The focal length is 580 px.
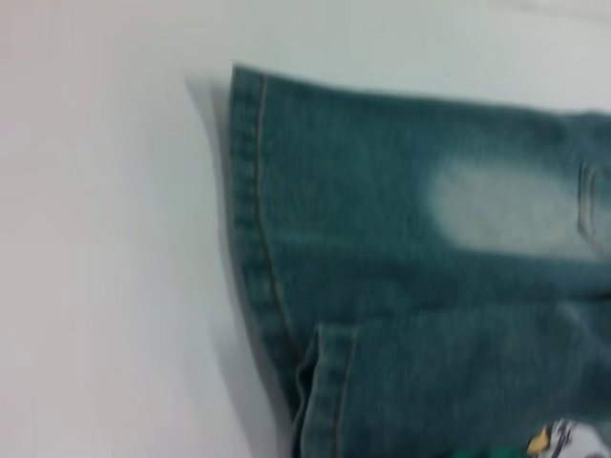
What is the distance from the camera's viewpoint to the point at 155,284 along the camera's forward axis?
23.8cm

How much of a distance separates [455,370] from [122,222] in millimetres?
159

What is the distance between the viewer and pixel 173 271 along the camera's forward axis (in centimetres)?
24.5

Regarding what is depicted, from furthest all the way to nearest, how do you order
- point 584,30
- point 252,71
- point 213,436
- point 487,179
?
point 584,30, point 487,179, point 252,71, point 213,436

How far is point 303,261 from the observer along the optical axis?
0.267 m

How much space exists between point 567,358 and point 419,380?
7.7 centimetres

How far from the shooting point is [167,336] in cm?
22.9

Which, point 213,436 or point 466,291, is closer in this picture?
point 213,436

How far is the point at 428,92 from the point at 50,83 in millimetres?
237

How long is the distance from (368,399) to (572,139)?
282mm

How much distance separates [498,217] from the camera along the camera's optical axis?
353 mm

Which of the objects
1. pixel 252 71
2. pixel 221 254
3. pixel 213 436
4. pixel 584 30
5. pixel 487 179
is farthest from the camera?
pixel 584 30

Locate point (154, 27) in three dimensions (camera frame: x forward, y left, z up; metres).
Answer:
(0.312, 0.077, 0.110)

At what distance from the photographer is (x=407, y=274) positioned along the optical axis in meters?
0.282

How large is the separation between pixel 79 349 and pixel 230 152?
121 mm

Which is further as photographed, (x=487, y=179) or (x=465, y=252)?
(x=487, y=179)

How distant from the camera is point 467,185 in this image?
35.5 centimetres

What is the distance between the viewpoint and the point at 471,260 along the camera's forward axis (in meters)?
0.293

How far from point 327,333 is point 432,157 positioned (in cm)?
15.2

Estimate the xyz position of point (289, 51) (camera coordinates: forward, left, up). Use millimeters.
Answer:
(351, 6, 109)

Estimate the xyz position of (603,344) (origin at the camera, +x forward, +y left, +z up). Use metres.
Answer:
(0.278, -0.144, -0.053)

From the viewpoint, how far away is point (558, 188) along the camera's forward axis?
39.3 centimetres

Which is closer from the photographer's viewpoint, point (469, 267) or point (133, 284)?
point (133, 284)
